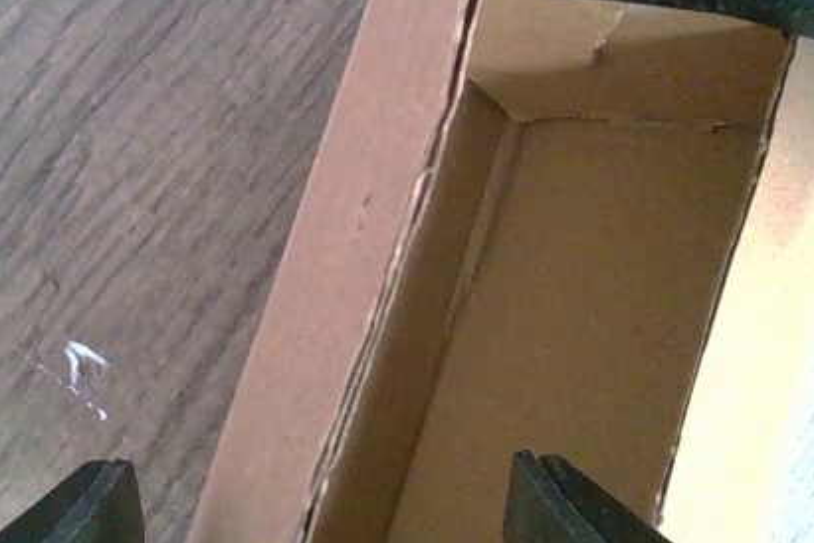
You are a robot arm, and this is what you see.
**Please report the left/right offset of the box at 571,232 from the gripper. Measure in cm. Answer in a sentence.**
Centering the tool tip on the box at 571,232 calls for a sideways translation of 5.9 cm right.

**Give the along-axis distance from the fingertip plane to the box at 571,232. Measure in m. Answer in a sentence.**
Ignoring sideways offset, the box at 571,232 is ahead of the fingertips along the tool axis by 0.096 m.

